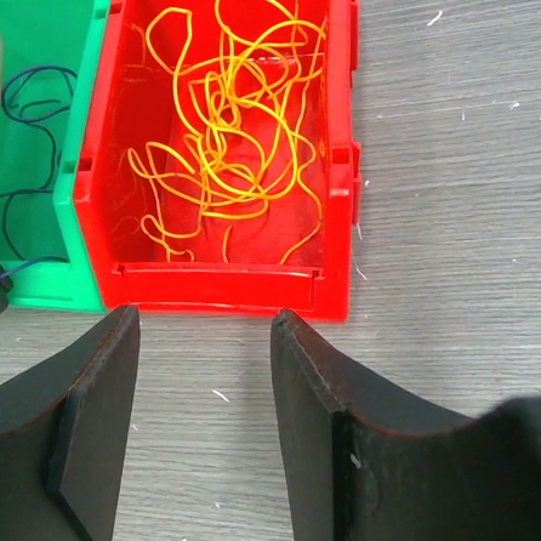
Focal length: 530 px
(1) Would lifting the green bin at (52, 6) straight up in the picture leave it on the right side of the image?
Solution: no
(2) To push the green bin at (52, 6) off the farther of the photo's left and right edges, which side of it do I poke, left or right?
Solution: left
